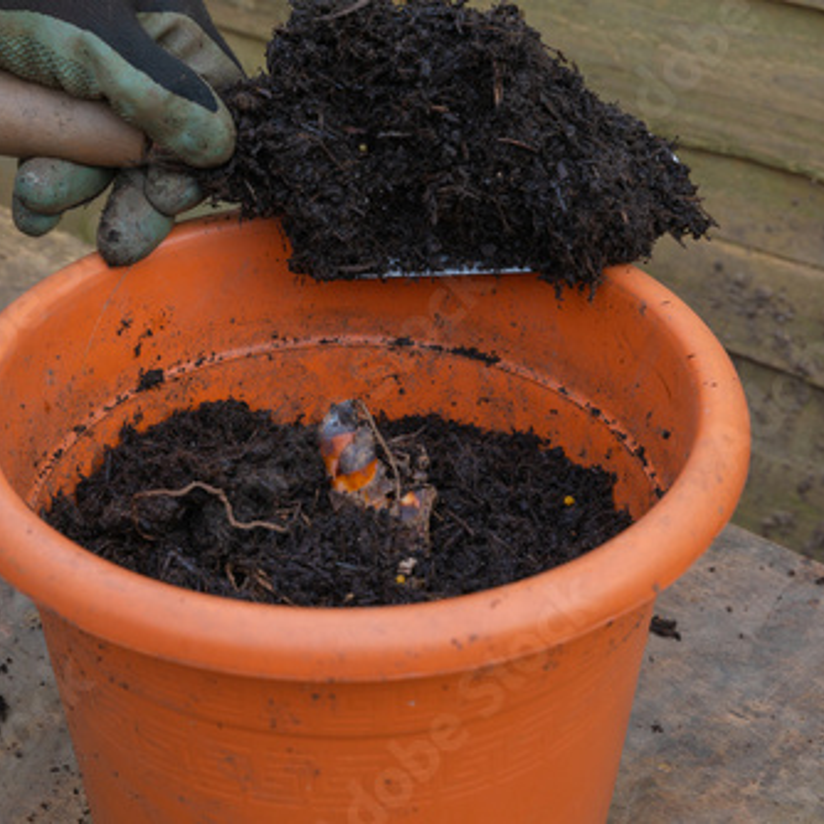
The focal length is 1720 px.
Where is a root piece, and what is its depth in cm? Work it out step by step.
Position in the image: (210, 492)
Edges: (139, 492), (284, 529)
Span in pixels = √((284 - 139)² + (529 - 492)²) = 150 px
True span ≈ 5.8 cm
Depth = focal length × true span / span in pixels = 1720 × 5.8 / 150 = 66.5 cm
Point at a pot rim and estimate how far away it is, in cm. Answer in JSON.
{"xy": [346, 625], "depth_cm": 54.4}
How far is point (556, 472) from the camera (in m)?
0.72
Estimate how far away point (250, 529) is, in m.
0.67
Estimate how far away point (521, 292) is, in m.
0.72
